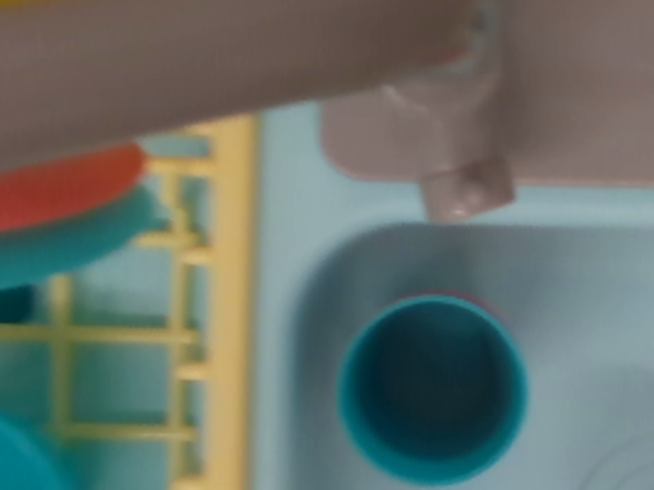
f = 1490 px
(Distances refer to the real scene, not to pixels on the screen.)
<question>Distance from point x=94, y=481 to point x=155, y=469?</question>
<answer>1.6 cm</answer>
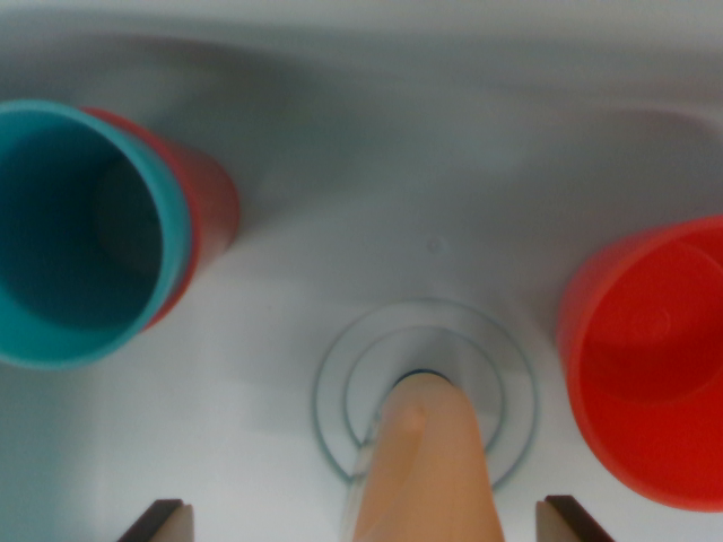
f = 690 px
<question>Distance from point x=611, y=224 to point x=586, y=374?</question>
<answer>3.8 cm</answer>
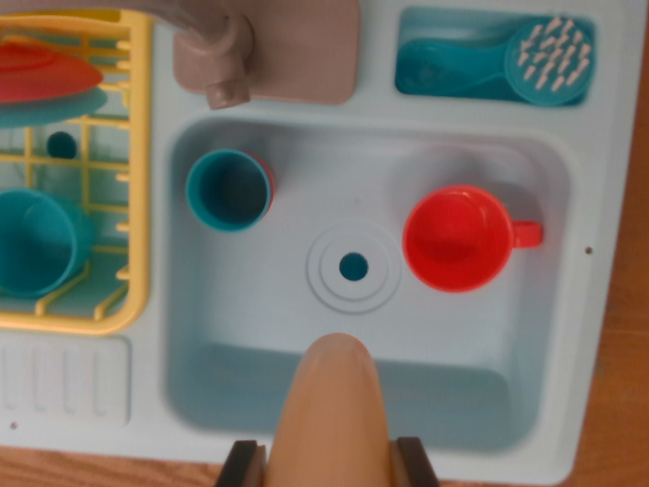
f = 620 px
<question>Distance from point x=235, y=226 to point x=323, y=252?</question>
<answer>8.0 cm</answer>
